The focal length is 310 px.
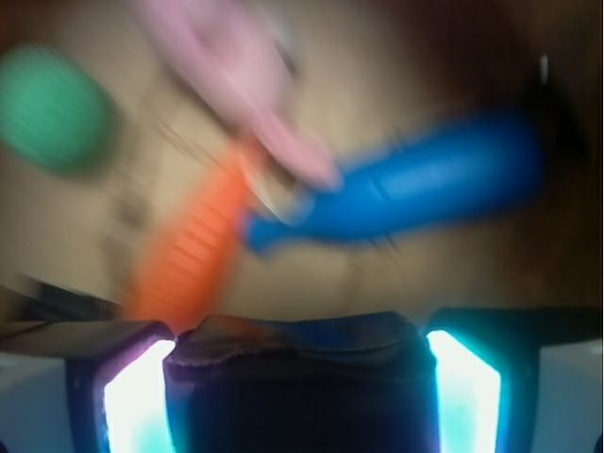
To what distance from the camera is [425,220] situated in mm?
114

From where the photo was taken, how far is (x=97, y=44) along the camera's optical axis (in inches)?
4.95

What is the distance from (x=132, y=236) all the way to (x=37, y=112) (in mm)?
60

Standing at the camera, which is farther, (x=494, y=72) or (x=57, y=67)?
(x=494, y=72)

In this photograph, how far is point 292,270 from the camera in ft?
0.47

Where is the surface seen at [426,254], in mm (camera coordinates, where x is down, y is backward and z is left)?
(11, -140, -63)

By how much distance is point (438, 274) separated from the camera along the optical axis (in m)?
0.14

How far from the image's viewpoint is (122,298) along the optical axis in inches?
5.51

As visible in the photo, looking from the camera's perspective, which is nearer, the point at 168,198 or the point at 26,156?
the point at 26,156

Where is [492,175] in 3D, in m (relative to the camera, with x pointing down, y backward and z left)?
(-0.019, -0.101, -0.069)

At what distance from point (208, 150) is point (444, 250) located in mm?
115

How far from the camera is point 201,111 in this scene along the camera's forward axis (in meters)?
0.13

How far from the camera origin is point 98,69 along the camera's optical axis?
127 mm

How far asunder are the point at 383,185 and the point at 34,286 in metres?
0.16

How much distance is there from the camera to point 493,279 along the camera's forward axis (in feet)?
0.45

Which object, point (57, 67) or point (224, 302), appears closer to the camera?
point (57, 67)

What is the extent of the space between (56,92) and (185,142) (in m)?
0.05

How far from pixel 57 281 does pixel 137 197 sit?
56 millimetres

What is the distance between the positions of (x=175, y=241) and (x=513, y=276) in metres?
0.15

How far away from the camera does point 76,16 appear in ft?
0.41

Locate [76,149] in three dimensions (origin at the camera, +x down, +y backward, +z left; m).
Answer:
(-0.031, -0.114, 0.080)
